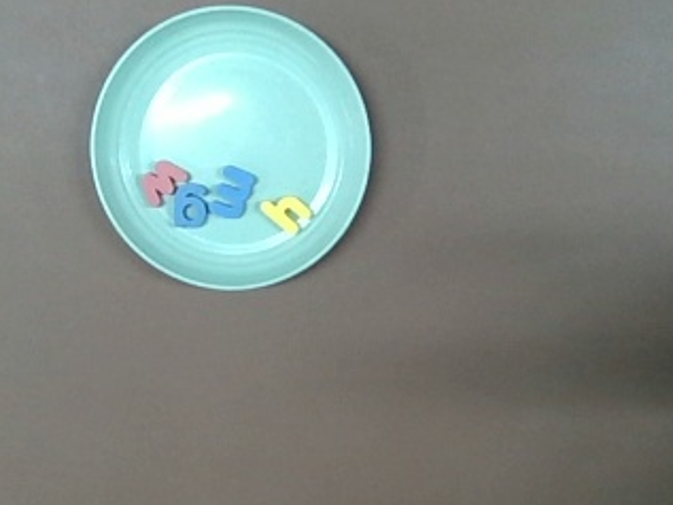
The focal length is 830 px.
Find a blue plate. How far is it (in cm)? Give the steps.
Pixel: (230, 132)
Endpoints: (231, 7), (231, 289)
Apparent span = 289 - 7 = 282 px
Physical span ~ 19.9 cm
Depth = focal length * physical span / apparent span = 830 * 19.9 / 282 = 58.6 cm
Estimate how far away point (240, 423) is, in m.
0.65
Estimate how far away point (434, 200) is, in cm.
61.2
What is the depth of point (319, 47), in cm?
56.9
